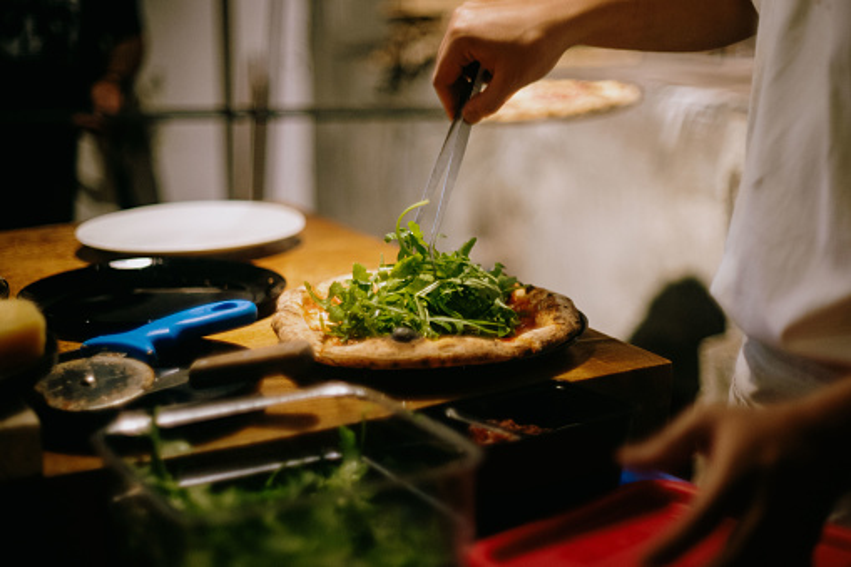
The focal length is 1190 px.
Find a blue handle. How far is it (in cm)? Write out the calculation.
Location: (178, 328)
Edges: (84, 347), (256, 306)
Apparent size = √((256 - 84)² + (347 - 306)²) = 177 px
Physical size ≈ 15.9 cm
Depth = focal length · physical size / apparent size = 1190 · 15.9 / 177 = 106.9 cm
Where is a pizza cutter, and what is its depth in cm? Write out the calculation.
Location: (132, 357)
Edges: (44, 400), (251, 301)
Apparent size = √((251 - 44)² + (400 - 301)²) = 229 px
Physical size ≈ 18.9 cm
Depth = focal length · physical size / apparent size = 1190 · 18.9 / 229 = 98.2 cm
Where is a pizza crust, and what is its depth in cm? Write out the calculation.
Location: (427, 350)
Edges: (276, 333), (580, 330)
Apparent size = √((580 - 276)² + (333 - 330)²) = 304 px
Physical size ≈ 27.5 cm
Depth = focal length · physical size / apparent size = 1190 · 27.5 / 304 = 107.6 cm
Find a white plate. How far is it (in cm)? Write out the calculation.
Location: (191, 228)
Edges: (77, 234), (303, 221)
Apparent size = √((303 - 77)² + (234 - 221)²) = 226 px
Physical size ≈ 30.9 cm
Depth = focal length · physical size / apparent size = 1190 · 30.9 / 226 = 162.7 cm
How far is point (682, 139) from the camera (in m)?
2.105
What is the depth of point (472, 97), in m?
1.262
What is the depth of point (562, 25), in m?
1.229
